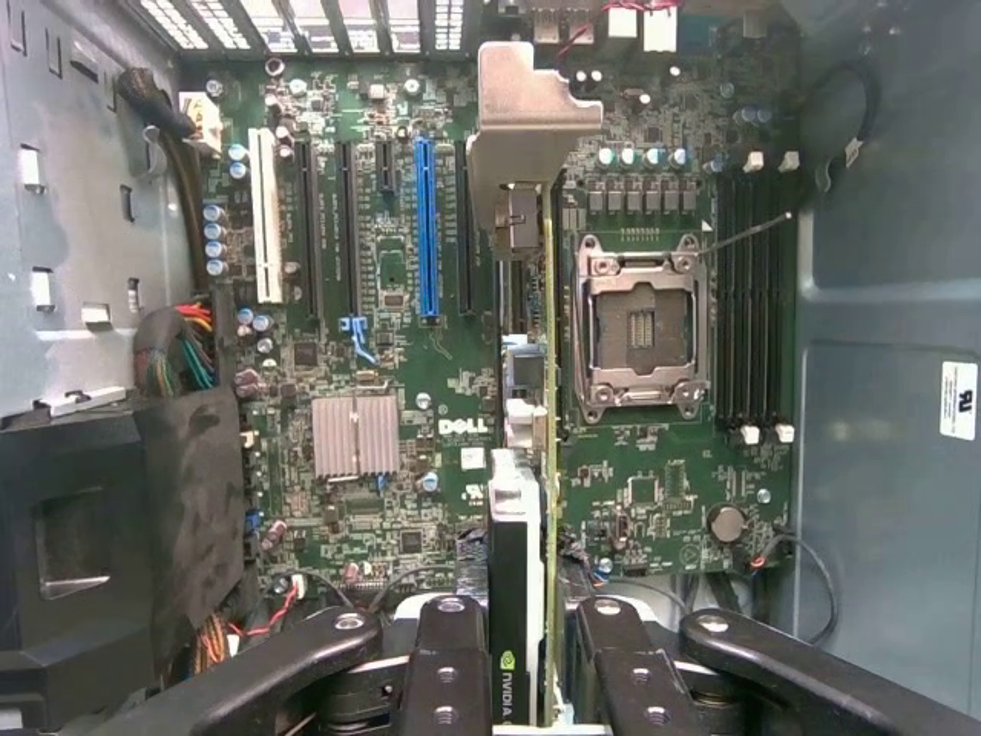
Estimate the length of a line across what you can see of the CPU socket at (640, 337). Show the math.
Actual size ≈ 8.3 cm
Endpoints: (640, 253), (640, 405)
Apparent size = 405 - 253 = 152 px
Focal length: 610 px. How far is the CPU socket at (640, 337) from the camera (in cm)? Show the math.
Depth = focal length * actual size / apparent size = 610 * 8.3 / 152 = 33.3 cm
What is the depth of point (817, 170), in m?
0.320
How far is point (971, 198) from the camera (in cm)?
23.4
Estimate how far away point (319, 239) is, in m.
0.315
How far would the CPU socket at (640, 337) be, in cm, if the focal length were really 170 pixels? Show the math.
Depth = focal length * actual size / apparent size = 170 * 8.3 / 152 = 9.3 cm
